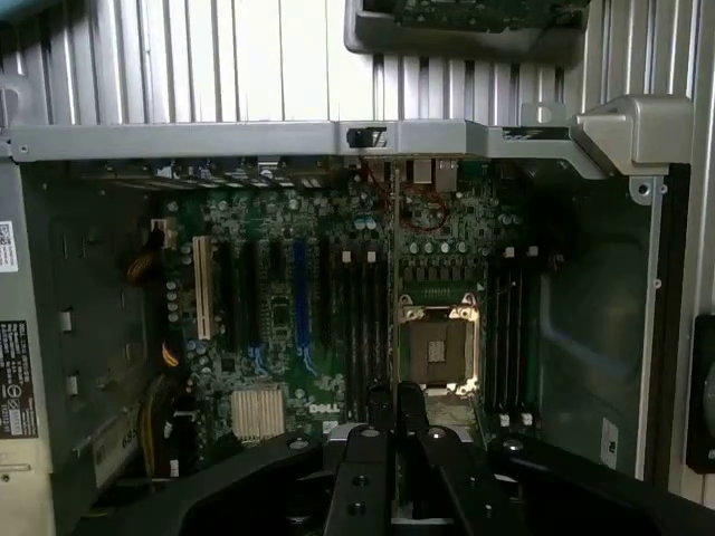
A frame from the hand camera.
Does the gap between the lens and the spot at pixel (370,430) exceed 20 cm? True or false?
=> false
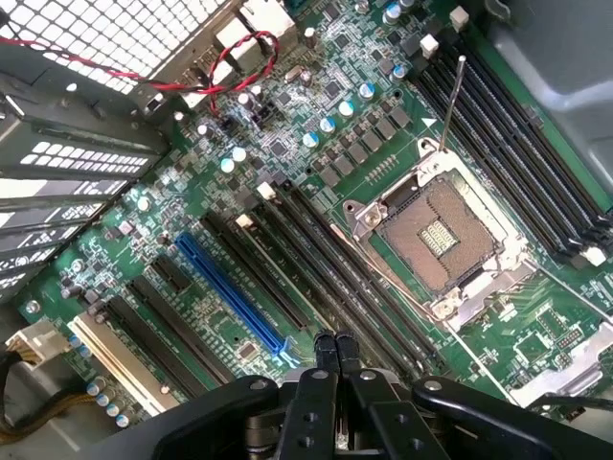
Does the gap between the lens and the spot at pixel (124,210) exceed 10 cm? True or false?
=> true
